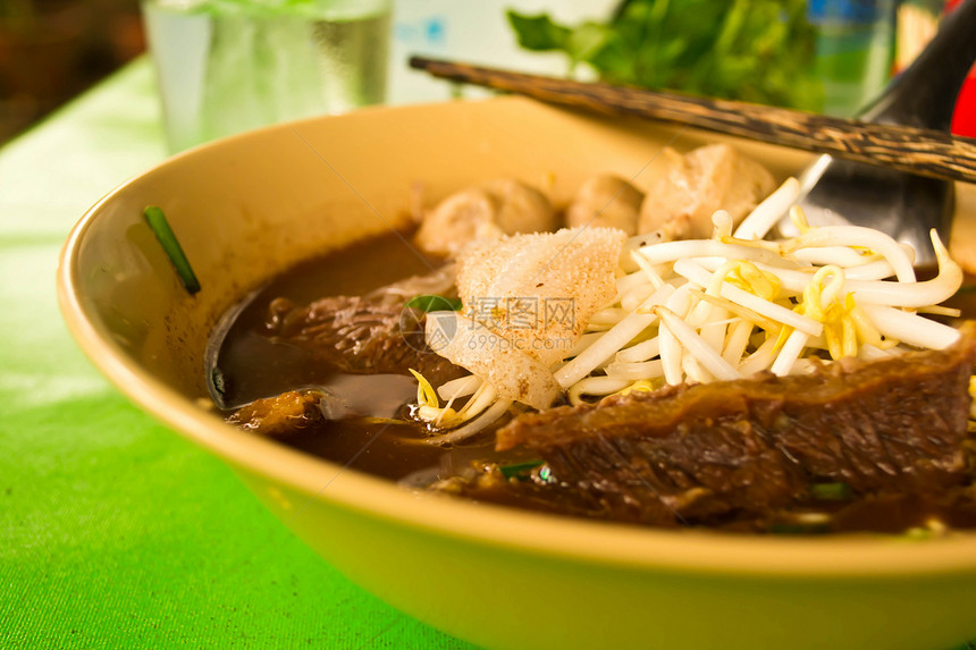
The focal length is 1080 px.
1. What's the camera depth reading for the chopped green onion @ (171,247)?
Approx. 204 millimetres.
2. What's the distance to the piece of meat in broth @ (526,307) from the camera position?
Approx. 194 millimetres.
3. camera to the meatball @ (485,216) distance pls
Approx. 250 millimetres.
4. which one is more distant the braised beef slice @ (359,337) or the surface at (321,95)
The surface at (321,95).
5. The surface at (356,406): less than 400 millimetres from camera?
Yes.
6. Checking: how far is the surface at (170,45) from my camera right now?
Approx. 307 millimetres.
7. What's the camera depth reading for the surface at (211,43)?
Approx. 307 millimetres.
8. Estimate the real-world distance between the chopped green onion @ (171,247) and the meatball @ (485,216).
Approx. 76 millimetres.
